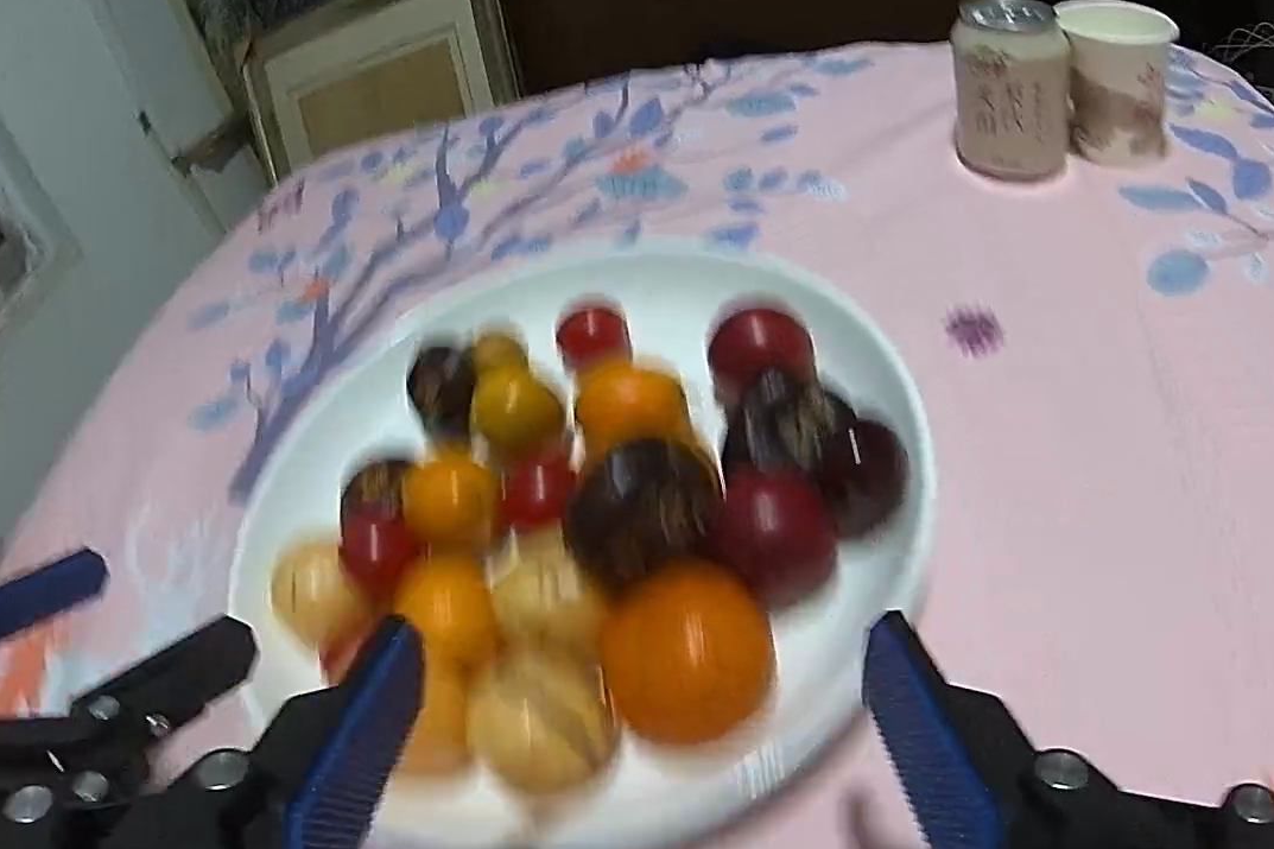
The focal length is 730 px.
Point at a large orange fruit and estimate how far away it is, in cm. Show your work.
Location: (688, 653)
Edge pixels: (620, 717), (756, 602)
Apparent size = √((756 − 620)² + (717 − 602)²) = 178 px
Real size ≈ 4.6 cm
Depth = focal length × real size / apparent size = 730 × 4.6 / 178 = 18.9 cm
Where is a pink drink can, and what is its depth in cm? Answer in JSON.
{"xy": [1012, 89], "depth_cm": 30.4}
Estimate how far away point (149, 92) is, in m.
1.12
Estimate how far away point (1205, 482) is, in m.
0.20
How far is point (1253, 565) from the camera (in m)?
0.17
